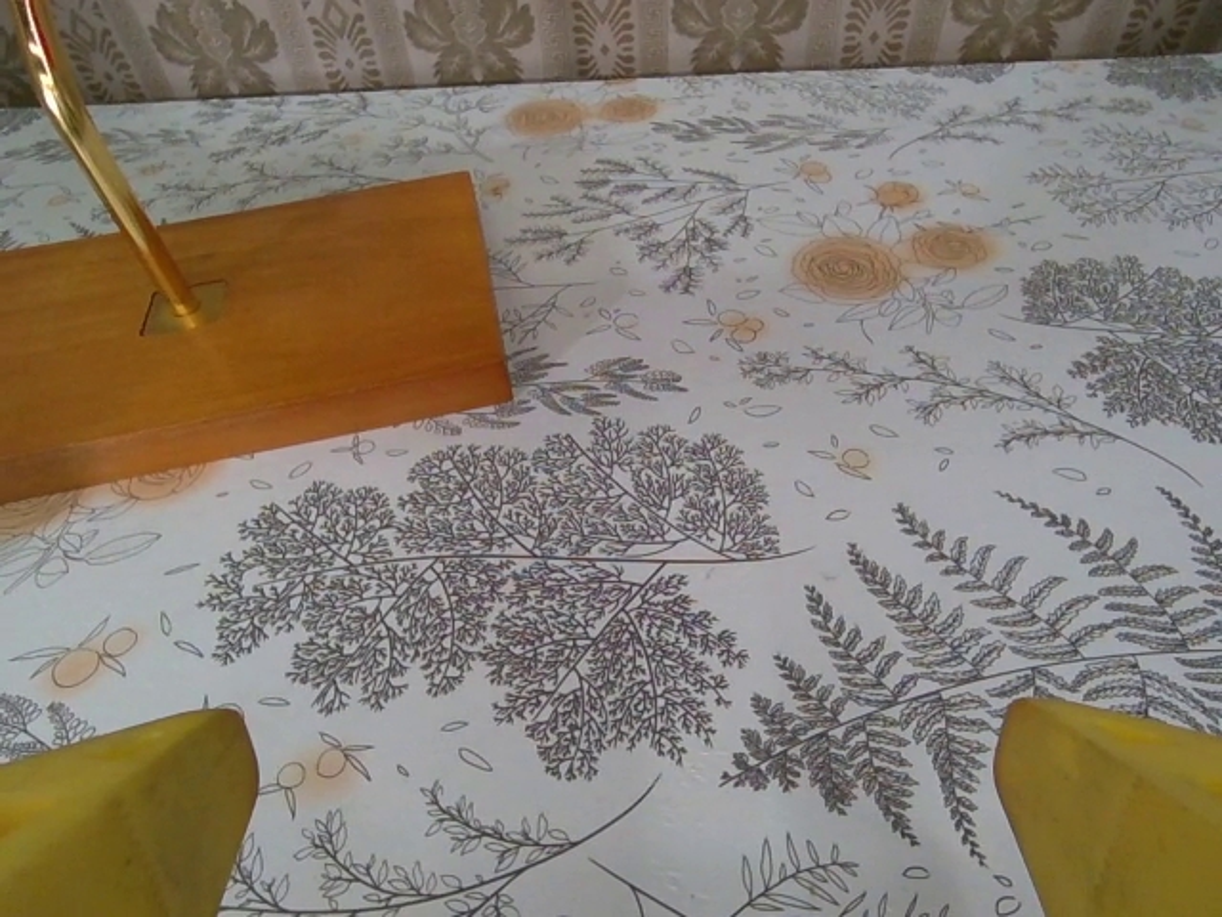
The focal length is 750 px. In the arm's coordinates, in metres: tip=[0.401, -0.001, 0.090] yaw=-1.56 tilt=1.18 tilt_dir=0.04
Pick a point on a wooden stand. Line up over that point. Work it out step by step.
Wooden stand: pixel (249, 323)
Going straight down, the gripper lands at: (648, 889)
Gap right in the picture ≈ -0.127 m
Gap up in the picture ≈ 0.166 m
Picture right, in the arm's axes = (cos(yaw), sin(yaw)) = (cos(-1.56), sin(-1.56)) = (0.011, -1.000)
Picture up, in the arm's axes = (-sin(yaw), cos(yaw)) = (1.000, 0.011)
Move = gap right * picture right + gap up * picture up = -0.127 * (0.011, -1.000) + 0.166 * (1.000, 0.011) = (0.165, 0.129) m
Target = tip + move = (0.401, -0.001) + (0.165, 0.129) = (0.566, 0.128) m
Distance to move = sqrt(0.165^2 + 0.129^2) = 0.209 m
Already lined up (within 0.02 m)? 0.209 >= 0.02, so no
